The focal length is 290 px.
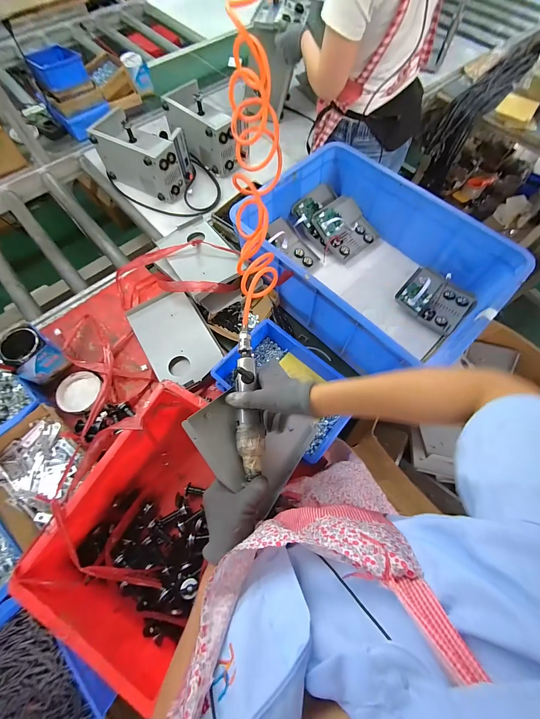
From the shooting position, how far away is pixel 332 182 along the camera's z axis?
2.838ft

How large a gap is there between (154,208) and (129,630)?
1128 mm

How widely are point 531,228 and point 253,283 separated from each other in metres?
1.58

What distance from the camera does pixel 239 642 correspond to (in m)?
0.20

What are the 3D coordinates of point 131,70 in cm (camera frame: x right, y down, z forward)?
(-54.4, -113.8, 113.3)

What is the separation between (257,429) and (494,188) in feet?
6.24

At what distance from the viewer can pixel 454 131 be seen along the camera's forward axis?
1.22 m

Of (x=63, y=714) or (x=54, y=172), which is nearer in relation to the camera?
(x=63, y=714)

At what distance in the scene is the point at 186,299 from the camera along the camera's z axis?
776 mm

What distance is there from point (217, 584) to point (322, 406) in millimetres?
212

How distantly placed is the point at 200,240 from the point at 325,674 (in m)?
0.88

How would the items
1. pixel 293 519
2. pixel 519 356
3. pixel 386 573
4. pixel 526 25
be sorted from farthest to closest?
1. pixel 526 25
2. pixel 519 356
3. pixel 293 519
4. pixel 386 573

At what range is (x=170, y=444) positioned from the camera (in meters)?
0.65

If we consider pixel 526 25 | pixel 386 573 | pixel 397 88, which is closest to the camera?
pixel 386 573

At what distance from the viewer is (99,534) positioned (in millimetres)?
567

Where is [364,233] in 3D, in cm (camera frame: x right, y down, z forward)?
(28.6, -38.4, 87.4)

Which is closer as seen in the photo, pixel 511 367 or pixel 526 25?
pixel 511 367

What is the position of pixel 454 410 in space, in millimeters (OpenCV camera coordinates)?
(203, 56, 315)

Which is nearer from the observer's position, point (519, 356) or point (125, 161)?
point (125, 161)

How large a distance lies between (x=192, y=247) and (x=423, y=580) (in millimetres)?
845

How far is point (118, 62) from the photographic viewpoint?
1091mm

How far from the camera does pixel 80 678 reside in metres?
0.47

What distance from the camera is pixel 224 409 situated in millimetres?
423
